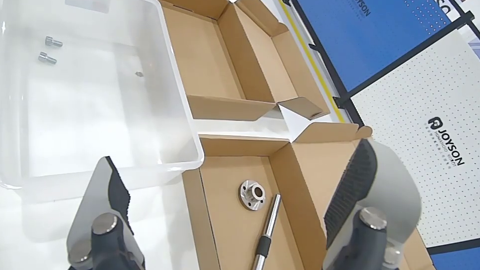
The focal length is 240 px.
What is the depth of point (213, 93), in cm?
51.2
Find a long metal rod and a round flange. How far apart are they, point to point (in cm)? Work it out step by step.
Long metal rod: at (265, 240), depth ≈ 37.6 cm
Round flange: at (252, 193), depth ≈ 41.2 cm
Difference in the image plane ≈ 6.8 cm
Depth difference = 41.2 - 37.6 = 3.6 cm
Distance = sqrt(difference in the image plane^2 + depth difference^2) = sqrt(6.8^2 + 3.6^2) = 7.7 cm
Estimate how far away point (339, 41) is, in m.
2.328
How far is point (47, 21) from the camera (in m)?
0.360
